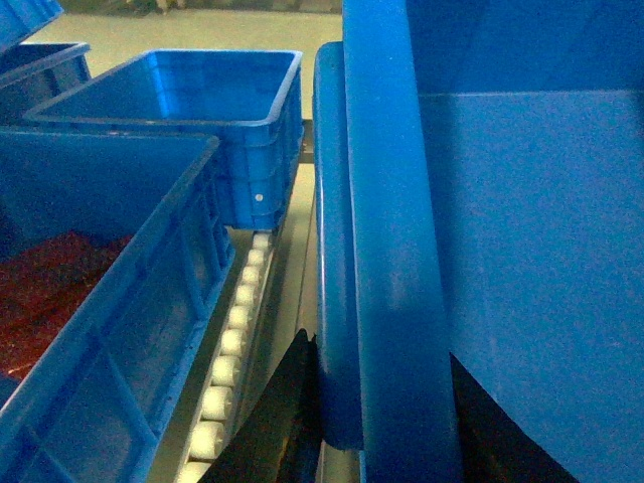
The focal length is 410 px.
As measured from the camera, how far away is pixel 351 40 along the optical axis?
0.094 metres

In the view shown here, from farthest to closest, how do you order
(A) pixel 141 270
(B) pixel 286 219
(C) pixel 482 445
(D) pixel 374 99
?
(B) pixel 286 219 > (A) pixel 141 270 > (D) pixel 374 99 > (C) pixel 482 445

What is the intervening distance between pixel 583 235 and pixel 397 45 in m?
0.212

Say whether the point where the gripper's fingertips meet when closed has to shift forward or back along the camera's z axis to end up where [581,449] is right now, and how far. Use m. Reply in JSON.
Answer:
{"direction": "forward", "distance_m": 0.100}

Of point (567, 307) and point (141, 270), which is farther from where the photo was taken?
point (141, 270)

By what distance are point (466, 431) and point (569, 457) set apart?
177 mm

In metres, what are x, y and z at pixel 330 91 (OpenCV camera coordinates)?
(0.000, -0.038, 0.095)

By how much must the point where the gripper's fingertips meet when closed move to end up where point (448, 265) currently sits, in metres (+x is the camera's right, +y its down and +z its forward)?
(0.061, -0.014, 0.141)

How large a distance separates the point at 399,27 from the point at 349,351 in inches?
2.98

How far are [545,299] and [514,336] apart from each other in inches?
1.21

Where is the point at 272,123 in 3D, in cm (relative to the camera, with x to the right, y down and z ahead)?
(-7.0, -15.4, 48.8)

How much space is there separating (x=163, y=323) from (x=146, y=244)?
8.3 cm

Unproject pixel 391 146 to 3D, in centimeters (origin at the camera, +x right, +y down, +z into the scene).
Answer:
(1.2, -2.1, 8.1)

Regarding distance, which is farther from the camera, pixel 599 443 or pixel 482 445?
pixel 599 443

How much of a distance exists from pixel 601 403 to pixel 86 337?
0.286m

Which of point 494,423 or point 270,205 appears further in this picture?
point 270,205

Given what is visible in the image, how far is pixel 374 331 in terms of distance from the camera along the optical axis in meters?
0.070

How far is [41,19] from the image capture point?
2.703 ft

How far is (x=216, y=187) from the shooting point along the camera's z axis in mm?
528

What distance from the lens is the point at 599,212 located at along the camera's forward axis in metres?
0.254

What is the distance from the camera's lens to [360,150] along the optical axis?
0.081 m

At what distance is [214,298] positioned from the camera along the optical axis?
45.7 centimetres

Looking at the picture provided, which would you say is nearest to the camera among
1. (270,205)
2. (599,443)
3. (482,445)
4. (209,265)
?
(482,445)

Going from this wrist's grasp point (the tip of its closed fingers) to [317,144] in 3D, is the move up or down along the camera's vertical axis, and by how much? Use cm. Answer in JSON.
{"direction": "up", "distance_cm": 4.7}

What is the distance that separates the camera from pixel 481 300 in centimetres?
23.3

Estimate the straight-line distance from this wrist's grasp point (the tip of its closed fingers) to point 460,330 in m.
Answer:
0.143

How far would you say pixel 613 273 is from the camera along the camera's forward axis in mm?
240
